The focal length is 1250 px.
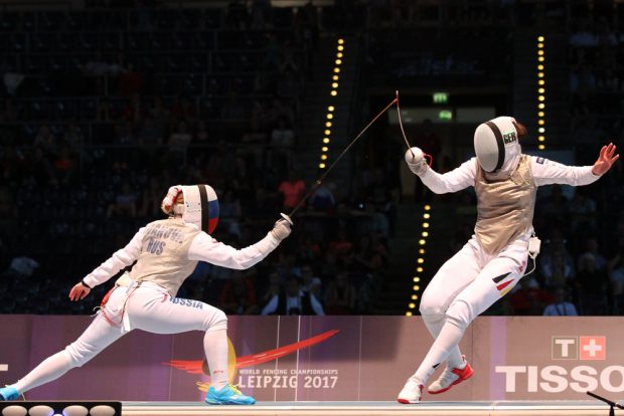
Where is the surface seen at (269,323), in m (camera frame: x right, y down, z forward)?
(-0.36, 0.97, 10.53)

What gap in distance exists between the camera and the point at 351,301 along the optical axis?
12930 millimetres

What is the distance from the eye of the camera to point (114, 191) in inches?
605

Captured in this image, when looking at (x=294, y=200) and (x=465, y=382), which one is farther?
(x=294, y=200)

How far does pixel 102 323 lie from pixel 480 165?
2.56 m

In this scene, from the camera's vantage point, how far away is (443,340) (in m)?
7.49

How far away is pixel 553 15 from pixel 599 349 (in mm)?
8706

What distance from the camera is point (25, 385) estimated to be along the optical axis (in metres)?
7.67

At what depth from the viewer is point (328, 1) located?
1902 cm

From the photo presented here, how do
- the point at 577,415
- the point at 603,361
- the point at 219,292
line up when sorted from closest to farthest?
the point at 577,415 → the point at 603,361 → the point at 219,292

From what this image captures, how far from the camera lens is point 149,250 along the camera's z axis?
26.2 feet

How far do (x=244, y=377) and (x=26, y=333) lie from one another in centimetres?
187

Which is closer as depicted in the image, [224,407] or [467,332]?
[224,407]

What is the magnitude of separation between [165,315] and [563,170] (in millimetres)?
2597

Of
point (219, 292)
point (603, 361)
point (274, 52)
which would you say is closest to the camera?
point (603, 361)

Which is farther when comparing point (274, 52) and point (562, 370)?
point (274, 52)

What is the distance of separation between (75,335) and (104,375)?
0.41m

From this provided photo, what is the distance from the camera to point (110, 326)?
7.77m

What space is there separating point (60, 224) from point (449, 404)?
8538mm

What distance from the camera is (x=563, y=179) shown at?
7.71m

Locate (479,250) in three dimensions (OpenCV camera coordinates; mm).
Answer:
(1045, 267, 7809)

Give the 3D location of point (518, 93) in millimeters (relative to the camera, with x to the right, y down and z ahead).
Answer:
(2758, -1523, 16688)

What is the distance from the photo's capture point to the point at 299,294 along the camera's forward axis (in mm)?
12250
